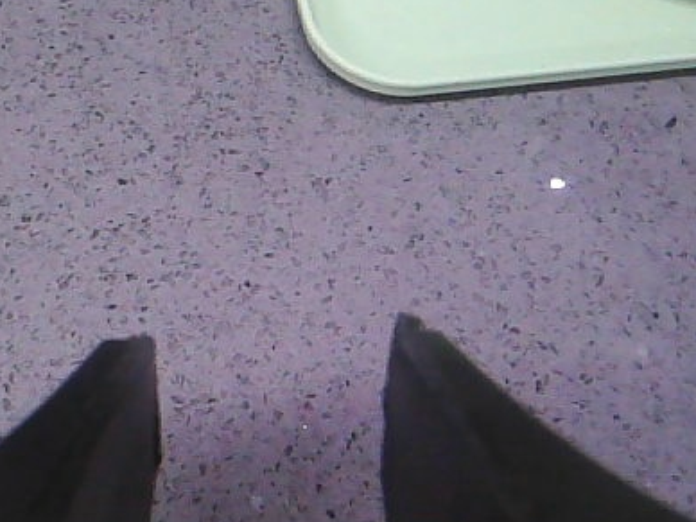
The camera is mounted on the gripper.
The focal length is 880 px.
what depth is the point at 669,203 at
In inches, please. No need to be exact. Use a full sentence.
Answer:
The distance from the camera to the point at 669,203 is 12 inches.
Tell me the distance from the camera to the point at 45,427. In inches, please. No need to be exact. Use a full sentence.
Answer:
Relative to the camera, the point at 45,427 sits at a depth of 3 inches.
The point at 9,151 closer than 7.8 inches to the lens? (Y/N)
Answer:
N
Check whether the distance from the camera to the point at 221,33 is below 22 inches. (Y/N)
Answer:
Y
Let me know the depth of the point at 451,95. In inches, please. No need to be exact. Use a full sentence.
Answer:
Along the camera's viewing axis, the point at 451,95 is 12 inches out.
